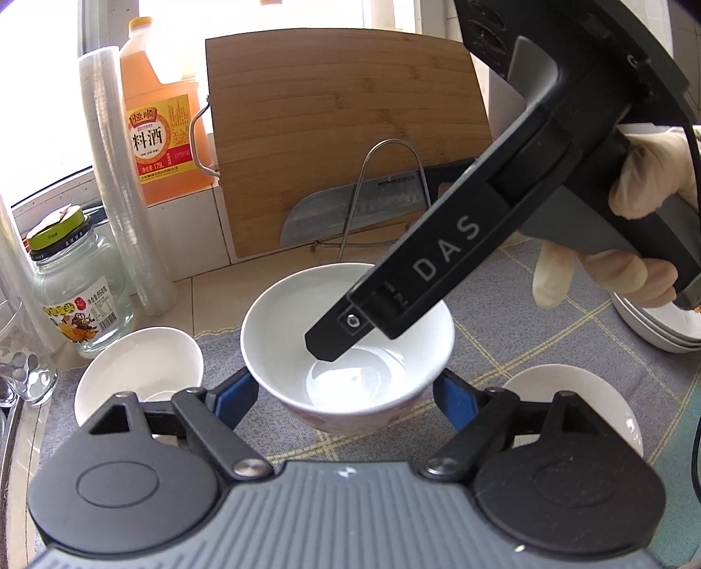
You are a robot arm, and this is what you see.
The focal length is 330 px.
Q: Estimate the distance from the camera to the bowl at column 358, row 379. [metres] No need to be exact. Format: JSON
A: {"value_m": 0.18}
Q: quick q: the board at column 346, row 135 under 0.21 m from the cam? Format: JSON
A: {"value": false}
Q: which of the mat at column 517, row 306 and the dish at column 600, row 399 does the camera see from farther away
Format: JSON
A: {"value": "mat"}
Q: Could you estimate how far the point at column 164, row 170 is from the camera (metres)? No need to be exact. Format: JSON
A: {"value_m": 0.32}
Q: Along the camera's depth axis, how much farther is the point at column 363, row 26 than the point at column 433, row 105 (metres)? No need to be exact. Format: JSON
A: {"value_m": 0.10}
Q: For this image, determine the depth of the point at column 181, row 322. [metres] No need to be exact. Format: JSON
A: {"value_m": 0.32}
